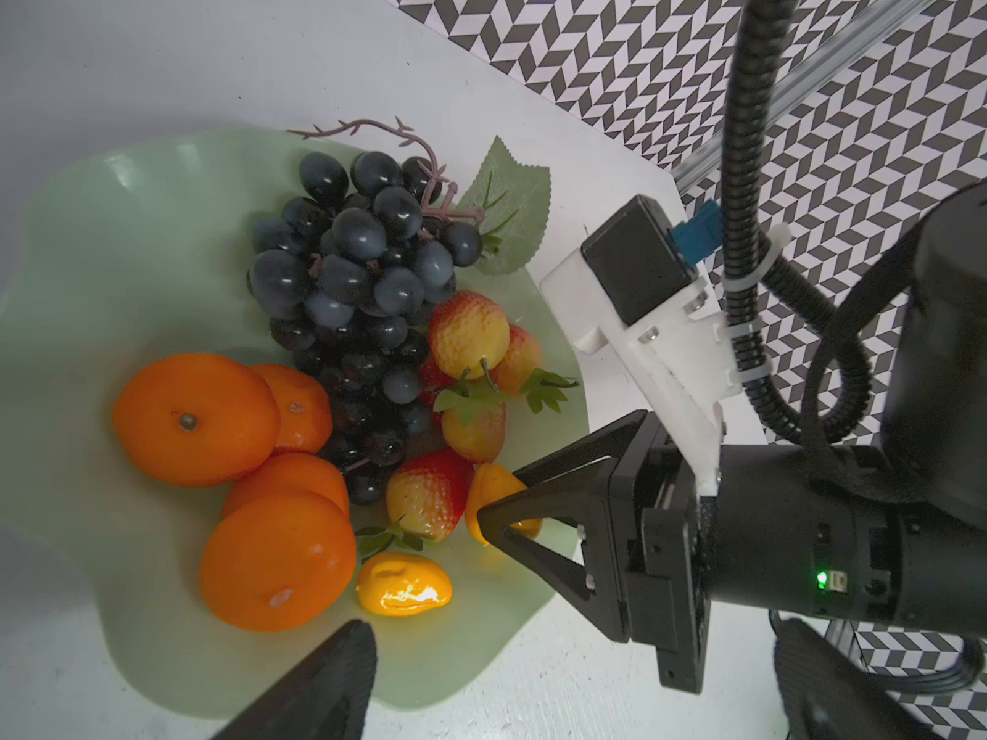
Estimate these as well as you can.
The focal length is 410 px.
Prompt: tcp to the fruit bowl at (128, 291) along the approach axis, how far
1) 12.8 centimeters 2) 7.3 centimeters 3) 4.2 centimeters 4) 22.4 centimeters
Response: 2

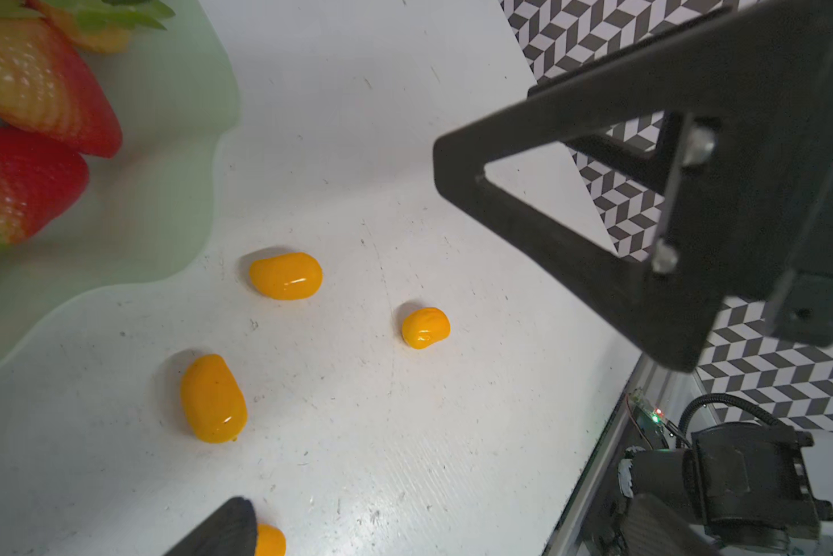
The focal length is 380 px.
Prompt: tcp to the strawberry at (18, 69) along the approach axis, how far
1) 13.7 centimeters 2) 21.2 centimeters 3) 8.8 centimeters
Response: 3

